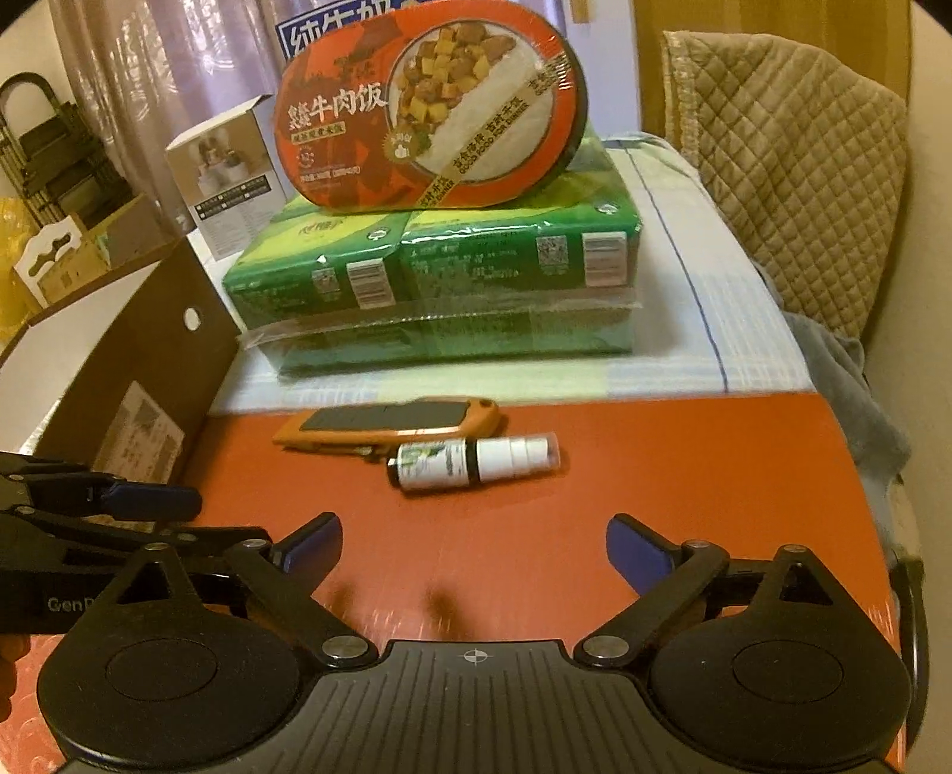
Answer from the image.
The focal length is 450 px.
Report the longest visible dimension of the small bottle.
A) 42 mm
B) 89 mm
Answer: B
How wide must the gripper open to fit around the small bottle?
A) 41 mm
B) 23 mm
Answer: B
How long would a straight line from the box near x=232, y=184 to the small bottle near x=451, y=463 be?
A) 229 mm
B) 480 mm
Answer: B
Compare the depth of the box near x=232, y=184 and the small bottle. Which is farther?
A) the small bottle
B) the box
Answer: B
